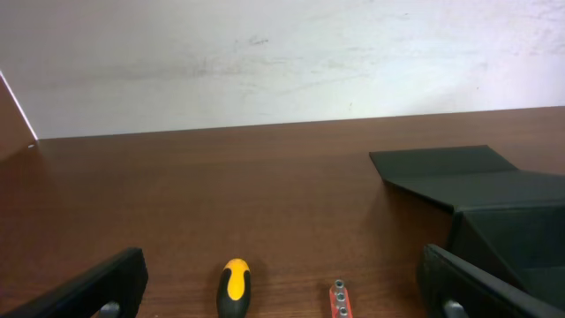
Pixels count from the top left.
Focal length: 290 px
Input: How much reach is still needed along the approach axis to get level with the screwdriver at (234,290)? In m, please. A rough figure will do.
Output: 0.10
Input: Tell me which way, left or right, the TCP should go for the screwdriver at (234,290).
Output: left
